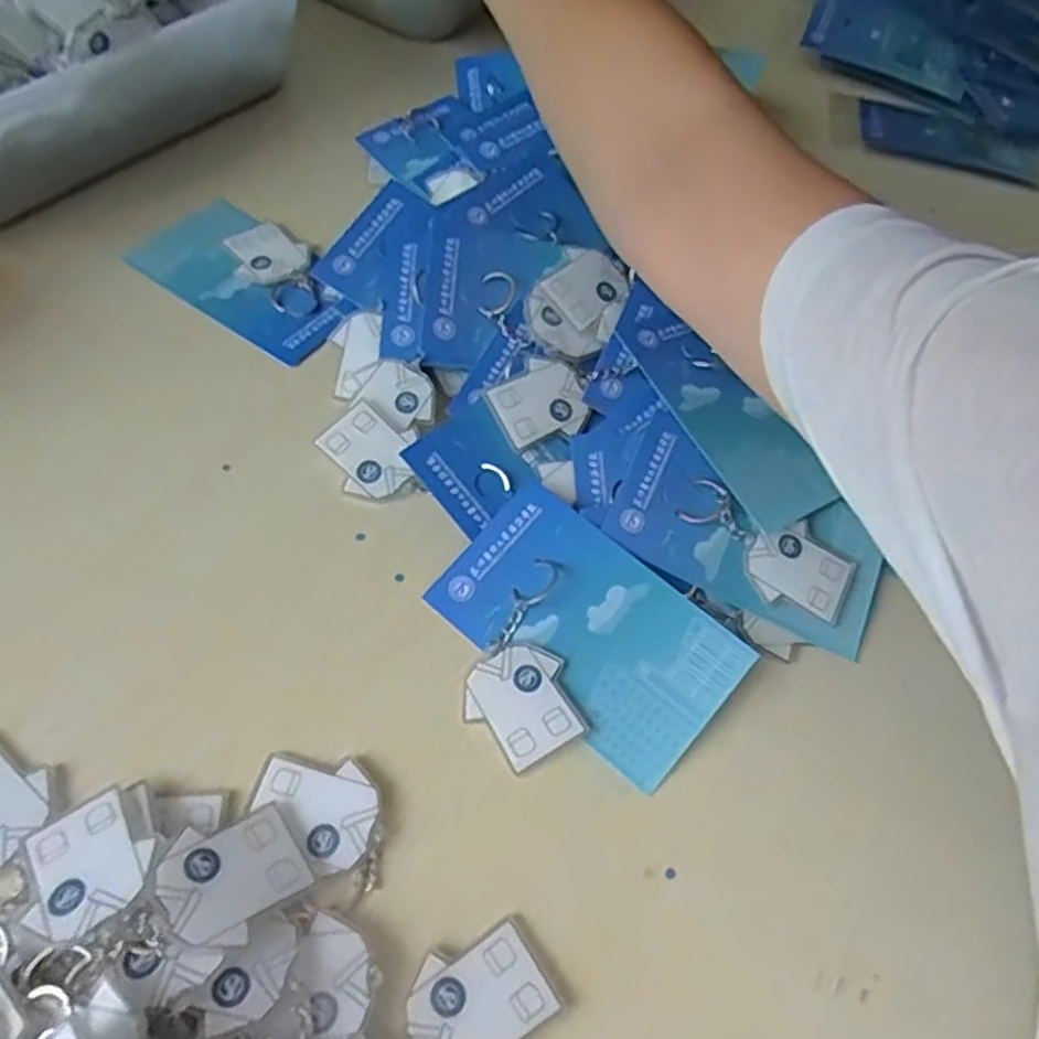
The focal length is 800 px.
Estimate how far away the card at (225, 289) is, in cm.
47.7
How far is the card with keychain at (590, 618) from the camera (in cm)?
35.7
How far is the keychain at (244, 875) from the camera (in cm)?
29.0
